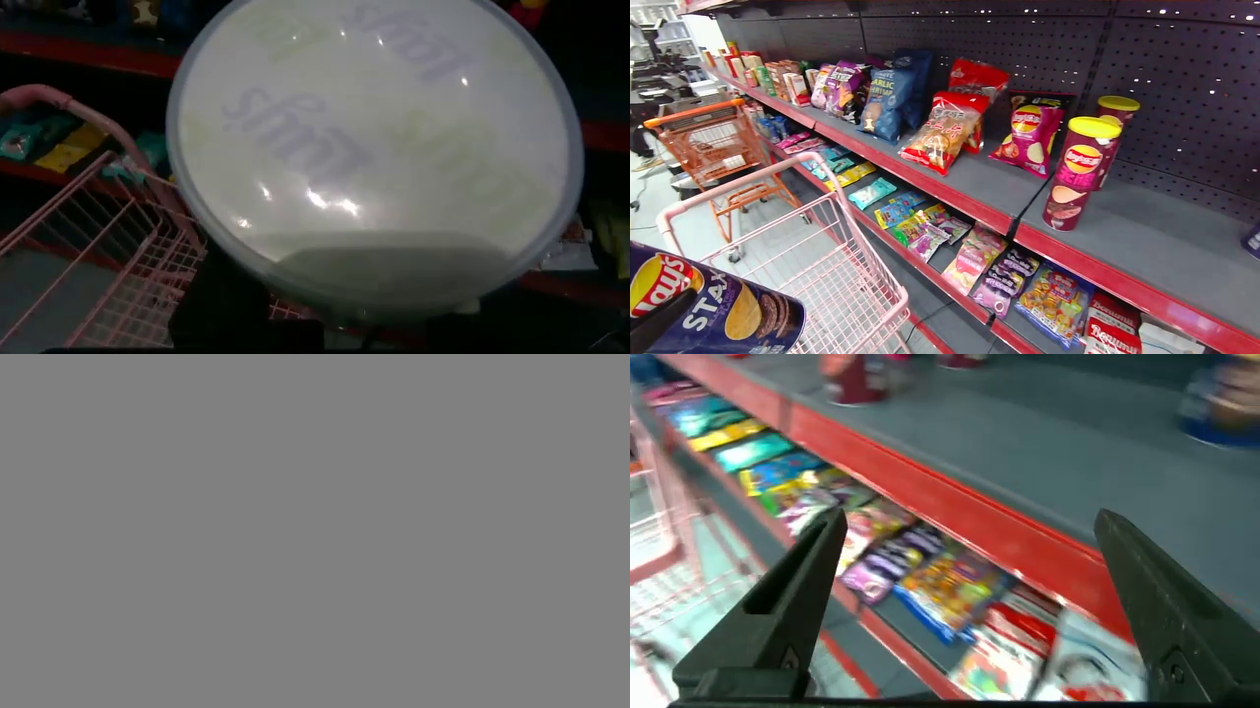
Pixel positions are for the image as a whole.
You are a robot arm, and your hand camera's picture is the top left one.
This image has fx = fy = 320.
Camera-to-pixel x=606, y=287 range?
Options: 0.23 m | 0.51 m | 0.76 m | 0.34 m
0.76 m
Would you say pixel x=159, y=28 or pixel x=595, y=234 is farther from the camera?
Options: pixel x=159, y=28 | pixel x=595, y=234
pixel x=595, y=234
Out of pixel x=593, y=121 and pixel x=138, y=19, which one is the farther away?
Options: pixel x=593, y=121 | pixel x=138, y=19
pixel x=138, y=19
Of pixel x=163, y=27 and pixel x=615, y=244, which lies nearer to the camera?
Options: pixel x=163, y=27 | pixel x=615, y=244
pixel x=163, y=27
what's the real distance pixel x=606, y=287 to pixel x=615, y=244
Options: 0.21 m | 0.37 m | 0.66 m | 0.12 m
0.12 m
